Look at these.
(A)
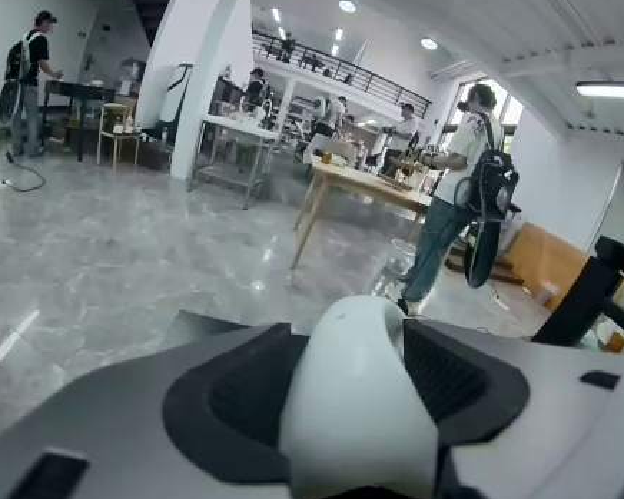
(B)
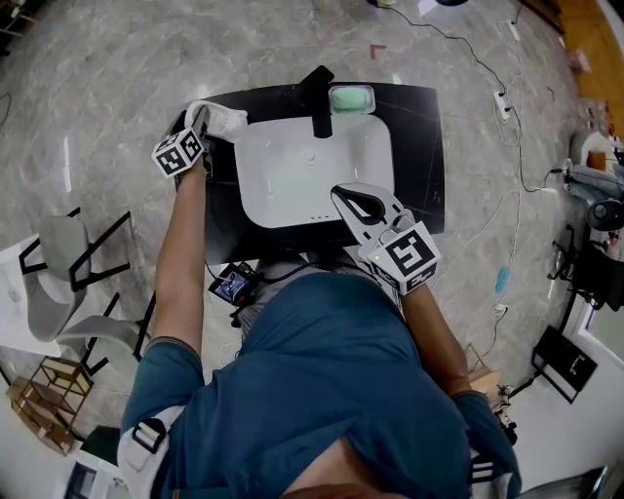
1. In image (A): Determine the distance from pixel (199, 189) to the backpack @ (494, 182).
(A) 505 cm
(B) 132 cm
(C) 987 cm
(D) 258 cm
D
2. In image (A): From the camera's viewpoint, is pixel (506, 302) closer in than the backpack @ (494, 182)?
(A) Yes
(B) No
B
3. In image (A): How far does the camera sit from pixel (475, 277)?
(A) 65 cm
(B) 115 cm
B
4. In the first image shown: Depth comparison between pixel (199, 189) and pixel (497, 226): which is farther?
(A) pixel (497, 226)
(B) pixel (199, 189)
B
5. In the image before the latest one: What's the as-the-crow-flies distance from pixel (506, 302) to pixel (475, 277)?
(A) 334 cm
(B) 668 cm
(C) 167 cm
C
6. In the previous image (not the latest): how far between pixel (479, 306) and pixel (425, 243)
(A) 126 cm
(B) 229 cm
A
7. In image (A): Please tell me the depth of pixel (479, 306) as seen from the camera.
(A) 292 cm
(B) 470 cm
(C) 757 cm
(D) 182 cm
D
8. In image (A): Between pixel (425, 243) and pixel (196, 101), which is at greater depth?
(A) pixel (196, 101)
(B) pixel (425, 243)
A
